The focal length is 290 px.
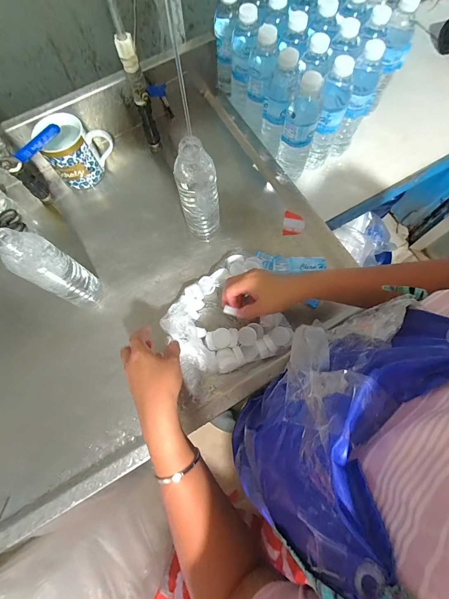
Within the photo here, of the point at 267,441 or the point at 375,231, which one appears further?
the point at 375,231

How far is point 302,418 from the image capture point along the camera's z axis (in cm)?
24.0

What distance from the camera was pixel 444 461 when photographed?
0.529 ft

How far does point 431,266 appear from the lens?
0.39 meters

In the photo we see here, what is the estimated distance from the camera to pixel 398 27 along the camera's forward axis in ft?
1.79

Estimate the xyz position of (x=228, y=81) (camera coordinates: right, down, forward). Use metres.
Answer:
(0.009, -0.473, 0.632)

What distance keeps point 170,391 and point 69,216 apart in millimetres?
509

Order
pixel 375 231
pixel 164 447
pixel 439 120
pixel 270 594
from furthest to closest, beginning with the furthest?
pixel 375 231 > pixel 439 120 > pixel 164 447 > pixel 270 594

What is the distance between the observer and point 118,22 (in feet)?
1.35

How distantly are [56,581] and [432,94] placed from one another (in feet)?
3.99

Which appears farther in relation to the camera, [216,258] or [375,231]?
[375,231]

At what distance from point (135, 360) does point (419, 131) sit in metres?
0.78

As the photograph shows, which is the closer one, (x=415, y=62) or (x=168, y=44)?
(x=168, y=44)

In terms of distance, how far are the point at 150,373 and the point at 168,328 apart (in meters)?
0.14

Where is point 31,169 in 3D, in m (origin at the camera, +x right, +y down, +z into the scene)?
(-0.397, -0.267, 0.599)

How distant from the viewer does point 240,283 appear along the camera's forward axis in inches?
17.17

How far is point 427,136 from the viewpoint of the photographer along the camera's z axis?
2.165ft

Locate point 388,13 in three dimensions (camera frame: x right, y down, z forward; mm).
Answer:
(269, -469, 478)

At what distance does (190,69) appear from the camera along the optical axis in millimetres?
677

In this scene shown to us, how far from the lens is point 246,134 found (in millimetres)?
623

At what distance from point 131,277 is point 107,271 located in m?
0.05

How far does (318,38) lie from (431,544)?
625 millimetres

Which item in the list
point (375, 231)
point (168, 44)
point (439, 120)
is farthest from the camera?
point (375, 231)
